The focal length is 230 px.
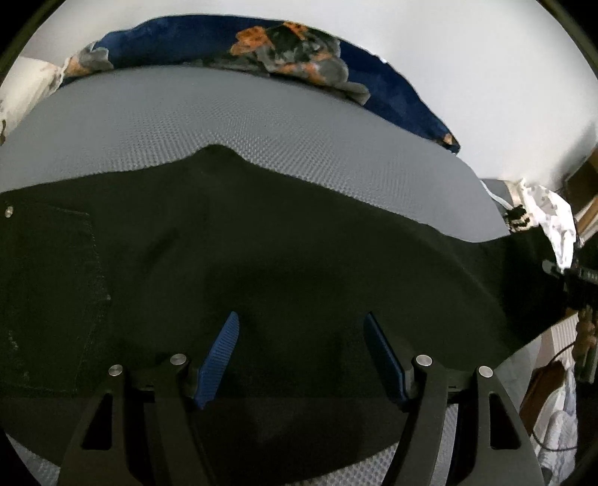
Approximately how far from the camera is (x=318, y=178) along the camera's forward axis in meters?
0.231

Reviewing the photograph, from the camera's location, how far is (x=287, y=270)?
0.508 feet

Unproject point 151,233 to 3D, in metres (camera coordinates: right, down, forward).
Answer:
(-0.097, -0.013, 0.130)

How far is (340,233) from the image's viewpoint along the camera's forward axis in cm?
18.6

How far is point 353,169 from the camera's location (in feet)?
0.864

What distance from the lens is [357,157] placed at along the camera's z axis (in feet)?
0.924

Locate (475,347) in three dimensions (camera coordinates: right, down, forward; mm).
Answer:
(176, 95, 165)

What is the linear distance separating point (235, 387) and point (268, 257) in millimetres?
85

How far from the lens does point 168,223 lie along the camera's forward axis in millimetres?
138

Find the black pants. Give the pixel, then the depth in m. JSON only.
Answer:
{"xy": [261, 254], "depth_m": 0.152}

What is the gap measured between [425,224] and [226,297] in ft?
0.770

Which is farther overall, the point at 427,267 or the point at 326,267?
the point at 427,267

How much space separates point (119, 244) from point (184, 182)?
0.068m

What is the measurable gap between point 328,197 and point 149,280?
0.159 metres

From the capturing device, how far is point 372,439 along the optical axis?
10.6cm

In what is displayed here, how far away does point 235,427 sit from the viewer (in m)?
0.096

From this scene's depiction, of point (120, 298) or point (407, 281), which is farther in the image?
point (407, 281)
